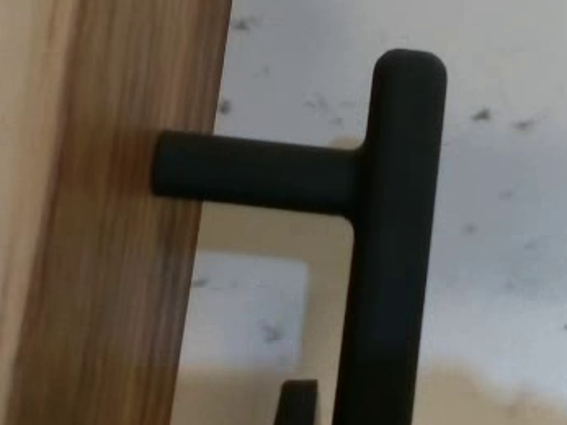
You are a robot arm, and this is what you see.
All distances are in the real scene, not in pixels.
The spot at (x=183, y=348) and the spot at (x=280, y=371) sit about 2.6 centimetres from each other.
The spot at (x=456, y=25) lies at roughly 26.9 centimetres from the camera.
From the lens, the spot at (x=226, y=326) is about 26.0 centimetres away.
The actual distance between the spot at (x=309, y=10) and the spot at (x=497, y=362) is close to 10.9 centimetres.
